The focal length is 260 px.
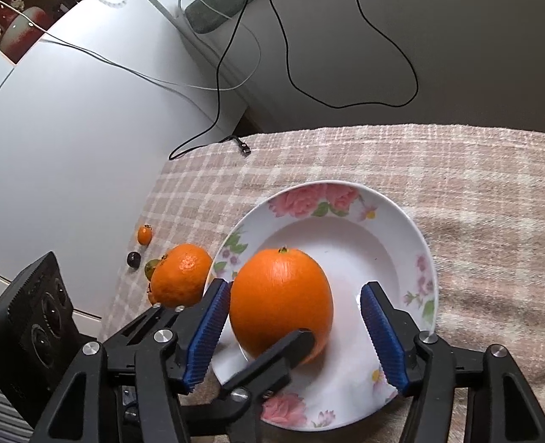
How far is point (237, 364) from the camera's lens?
177mm

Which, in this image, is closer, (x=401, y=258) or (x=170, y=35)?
(x=401, y=258)

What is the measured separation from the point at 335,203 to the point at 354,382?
12.5cm

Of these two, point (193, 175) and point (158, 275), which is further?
point (193, 175)

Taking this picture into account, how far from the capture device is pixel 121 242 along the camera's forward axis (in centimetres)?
44.3

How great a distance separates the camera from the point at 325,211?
194 millimetres

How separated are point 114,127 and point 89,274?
27.5 centimetres

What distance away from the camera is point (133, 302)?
33.2 cm

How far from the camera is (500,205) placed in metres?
0.134

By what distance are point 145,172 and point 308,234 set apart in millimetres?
404

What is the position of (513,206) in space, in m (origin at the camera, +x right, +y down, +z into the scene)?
(0.172, -0.010, 0.127)

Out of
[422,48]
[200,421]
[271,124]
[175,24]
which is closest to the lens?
[200,421]

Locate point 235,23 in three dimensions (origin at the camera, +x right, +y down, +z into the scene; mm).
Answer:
(-84, -393, 406)

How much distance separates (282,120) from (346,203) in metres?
0.544

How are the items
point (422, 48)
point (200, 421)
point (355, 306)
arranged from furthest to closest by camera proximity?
point (422, 48) → point (355, 306) → point (200, 421)

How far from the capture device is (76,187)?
0.364m

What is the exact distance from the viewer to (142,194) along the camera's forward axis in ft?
1.547

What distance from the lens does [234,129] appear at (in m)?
0.663

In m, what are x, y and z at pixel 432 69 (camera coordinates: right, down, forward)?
(0.286, -0.278, 0.349)

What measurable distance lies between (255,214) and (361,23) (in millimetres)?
381

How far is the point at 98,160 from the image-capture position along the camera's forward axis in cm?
39.2

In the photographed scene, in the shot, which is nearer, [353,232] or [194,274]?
[353,232]

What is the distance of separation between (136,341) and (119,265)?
0.356 metres
